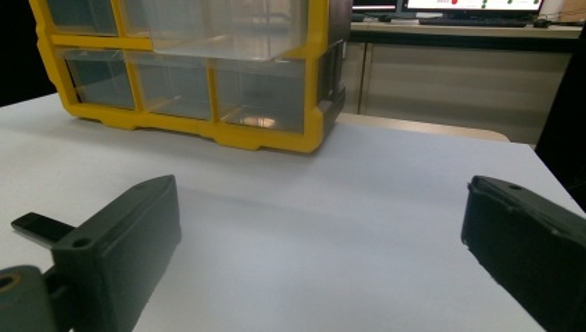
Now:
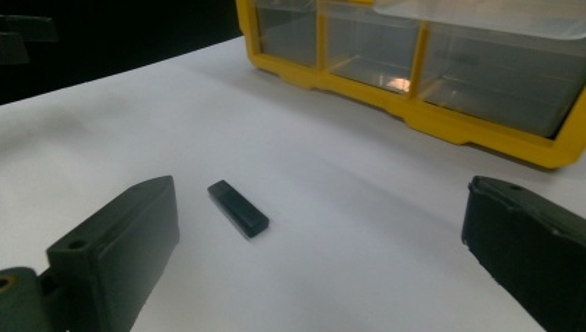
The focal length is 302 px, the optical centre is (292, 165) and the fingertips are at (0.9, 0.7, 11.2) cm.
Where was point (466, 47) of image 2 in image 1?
[256, 82]
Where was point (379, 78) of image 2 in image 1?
[189, 110]
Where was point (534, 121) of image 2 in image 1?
[295, 124]
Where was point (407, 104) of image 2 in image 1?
[213, 127]
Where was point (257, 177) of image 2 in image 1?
[74, 204]
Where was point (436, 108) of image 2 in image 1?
[235, 126]
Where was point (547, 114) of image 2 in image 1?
[299, 118]
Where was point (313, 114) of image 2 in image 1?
[135, 147]
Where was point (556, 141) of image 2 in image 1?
[304, 134]
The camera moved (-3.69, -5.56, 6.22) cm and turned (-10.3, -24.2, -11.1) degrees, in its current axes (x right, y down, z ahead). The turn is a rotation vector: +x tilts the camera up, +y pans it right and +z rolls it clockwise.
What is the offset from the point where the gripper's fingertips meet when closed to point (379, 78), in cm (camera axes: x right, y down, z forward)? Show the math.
In image 1: (189, 110)
Lens distortion: small
Without the rotation = (189, 110) rotated by (10.3, 24.2, 11.1) degrees = (336, 48)
Disparity in x = 336 - 379 = -43 px
Pixels from centre = 336 - 292 = 44 px
Depth = (focal length * move right - pixels from centre * move ahead) / disparity = (302 * (-3.69) - 44 * 6.22) / (-43) = (-1114.38 - 273.68) / (-43) = -1388.06 / (-43) = 32.3 cm
Right of the camera: about 9.4 cm
Down from the camera: about -9.5 cm
Offset = (right, down, depth) - fingertips = (9.4, -9.5, 32.3) - (0.9, 0.7, 11.2) = (8.5, -10.2, 21.1) cm
Between the fingers? no
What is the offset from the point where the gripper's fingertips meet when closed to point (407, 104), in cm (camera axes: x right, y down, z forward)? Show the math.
In image 1: (213, 127)
Lens distortion: small
Without the rotation = (213, 127) rotated by (10.3, 24.2, 11.1) degrees = (356, 68)
Disparity in x = 356 - 407 = -51 px
Pixels from centre = 356 - 292 = 64 px
Depth = (focal length * move right - pixels from centre * move ahead) / disparity = (302 * (-3.69) - 64 * 6.22) / (-51) = (-1114.38 - 398.08) / (-51) = -1512.46 / (-51) = 29.7 cm
Right of the camera = (x - centre x) * depth / focal length = (407 - 292) * 29.7 / 302 = 11.3 cm
Down from the camera = (y - centre y) * depth / focal length = (104 - 165) * 29.7 / 302 = -6.0 cm
Offset = (right, down, depth) - fingertips = (11.3, -6.0, 29.7) - (0.9, 0.7, 11.2) = (10.4, -6.7, 18.5) cm
Between the fingers? no
